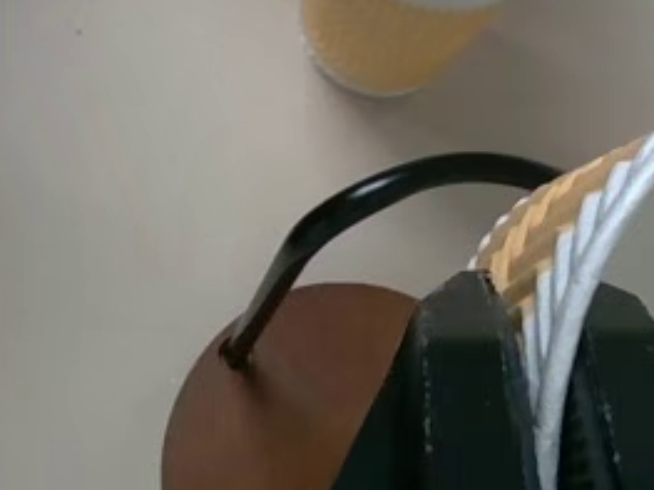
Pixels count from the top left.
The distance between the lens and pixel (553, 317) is 7.2 cm.
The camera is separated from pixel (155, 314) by 28.9 cm.
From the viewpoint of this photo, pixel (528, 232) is 8.4 cm away.
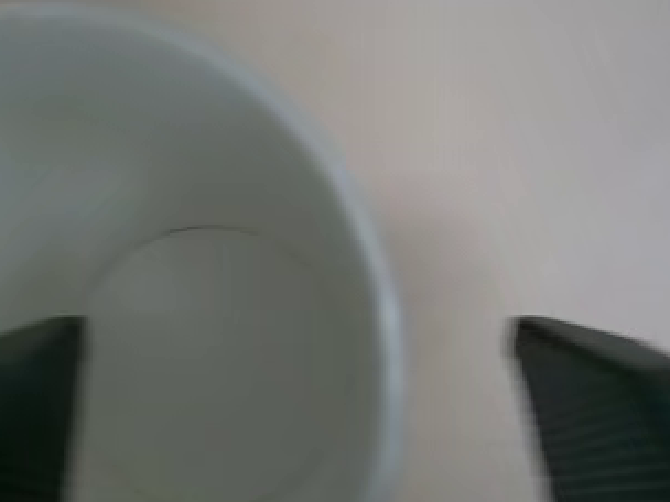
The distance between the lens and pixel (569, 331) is 10.1 cm.
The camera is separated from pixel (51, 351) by 8.4 cm.
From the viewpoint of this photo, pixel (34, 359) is 7.9 cm away.
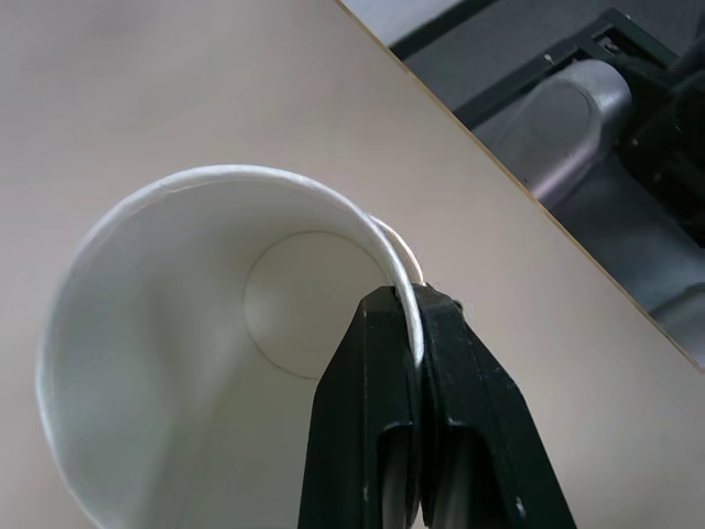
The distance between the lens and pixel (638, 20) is 97.9 cm.
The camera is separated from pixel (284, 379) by 15.0 cm.
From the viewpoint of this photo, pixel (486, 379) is 6.4 cm away.
